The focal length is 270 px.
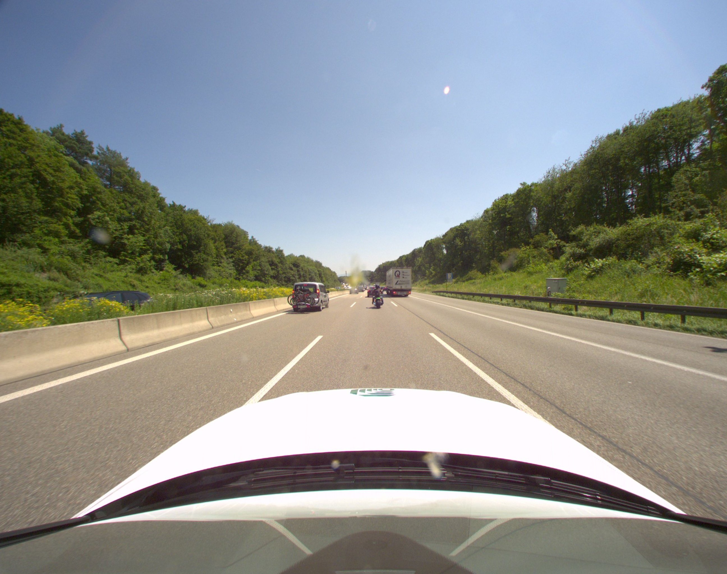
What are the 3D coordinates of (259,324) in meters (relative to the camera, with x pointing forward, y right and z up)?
(11.08, -4.46, -1.59)

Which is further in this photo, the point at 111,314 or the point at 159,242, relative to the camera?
the point at 159,242

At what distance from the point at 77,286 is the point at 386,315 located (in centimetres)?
3334

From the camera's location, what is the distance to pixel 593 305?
12.4m

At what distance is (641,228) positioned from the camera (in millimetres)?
17265

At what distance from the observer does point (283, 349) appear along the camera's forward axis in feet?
21.3

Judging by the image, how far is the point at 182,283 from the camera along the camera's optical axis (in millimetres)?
45334

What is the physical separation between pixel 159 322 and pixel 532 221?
78277 mm

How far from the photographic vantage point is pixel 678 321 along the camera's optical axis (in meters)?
9.27

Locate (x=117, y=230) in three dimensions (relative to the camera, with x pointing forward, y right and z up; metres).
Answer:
(39.79, -36.78, 7.87)

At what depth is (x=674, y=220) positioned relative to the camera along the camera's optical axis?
16.1 metres

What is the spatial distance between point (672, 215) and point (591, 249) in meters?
4.43

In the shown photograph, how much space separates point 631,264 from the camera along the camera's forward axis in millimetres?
15597

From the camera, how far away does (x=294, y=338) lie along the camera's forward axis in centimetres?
798

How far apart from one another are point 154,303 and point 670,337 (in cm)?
1589

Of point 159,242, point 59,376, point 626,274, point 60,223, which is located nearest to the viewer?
point 59,376

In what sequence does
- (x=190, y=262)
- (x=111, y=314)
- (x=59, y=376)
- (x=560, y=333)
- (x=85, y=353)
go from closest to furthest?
(x=59, y=376) → (x=85, y=353) → (x=111, y=314) → (x=560, y=333) → (x=190, y=262)

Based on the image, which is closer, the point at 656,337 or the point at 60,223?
the point at 656,337

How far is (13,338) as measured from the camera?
15.4ft

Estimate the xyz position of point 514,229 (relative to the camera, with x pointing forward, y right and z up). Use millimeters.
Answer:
(78733, 42238, 16109)

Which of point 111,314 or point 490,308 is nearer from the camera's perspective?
point 111,314

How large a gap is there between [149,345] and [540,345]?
1003 centimetres

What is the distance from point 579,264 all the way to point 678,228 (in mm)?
5129
